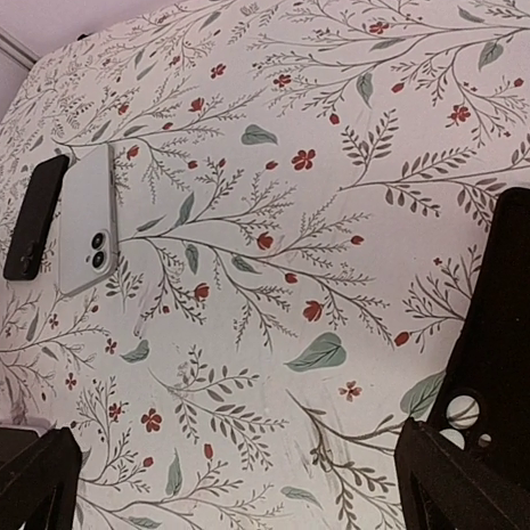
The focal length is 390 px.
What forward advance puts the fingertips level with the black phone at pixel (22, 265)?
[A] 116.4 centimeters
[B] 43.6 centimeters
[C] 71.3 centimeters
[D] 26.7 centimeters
D
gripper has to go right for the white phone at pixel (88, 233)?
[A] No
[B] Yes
A
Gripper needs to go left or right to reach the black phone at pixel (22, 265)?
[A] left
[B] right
A
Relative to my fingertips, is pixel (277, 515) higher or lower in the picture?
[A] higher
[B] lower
B
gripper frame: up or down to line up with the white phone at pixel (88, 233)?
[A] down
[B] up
A
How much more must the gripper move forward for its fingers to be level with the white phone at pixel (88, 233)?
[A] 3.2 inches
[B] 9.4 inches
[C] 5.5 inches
B
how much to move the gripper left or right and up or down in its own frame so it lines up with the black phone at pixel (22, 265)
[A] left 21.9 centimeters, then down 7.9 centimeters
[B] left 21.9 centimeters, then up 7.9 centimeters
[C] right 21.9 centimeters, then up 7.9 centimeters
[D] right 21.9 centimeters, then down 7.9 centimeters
A
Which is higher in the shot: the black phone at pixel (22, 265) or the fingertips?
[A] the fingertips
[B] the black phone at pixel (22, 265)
B
